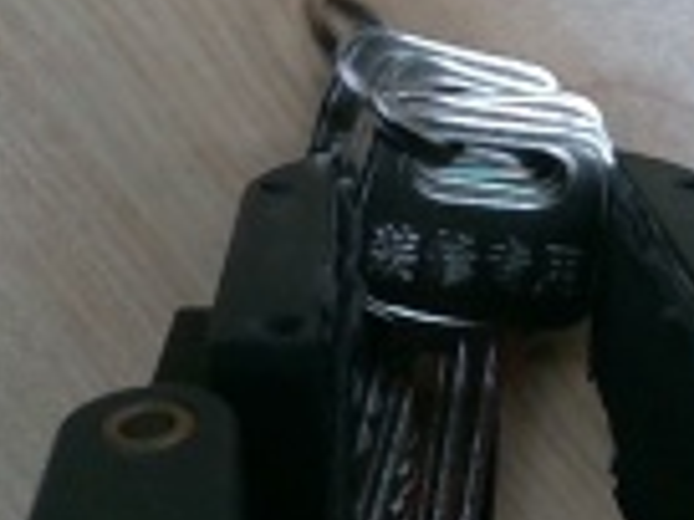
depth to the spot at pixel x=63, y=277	0.117m
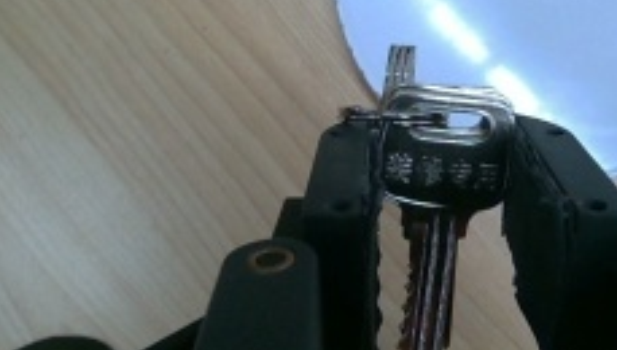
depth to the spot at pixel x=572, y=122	0.206m
